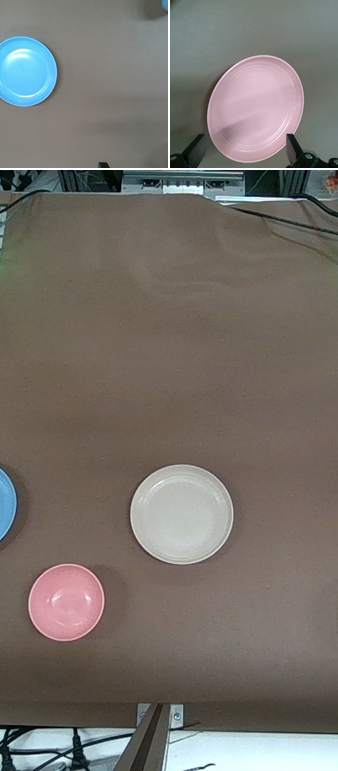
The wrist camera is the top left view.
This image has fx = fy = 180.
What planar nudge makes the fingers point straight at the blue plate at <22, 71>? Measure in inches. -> Left: 3.7 in; up: 4.2 in
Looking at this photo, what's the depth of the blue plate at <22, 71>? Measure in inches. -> 20.7 in
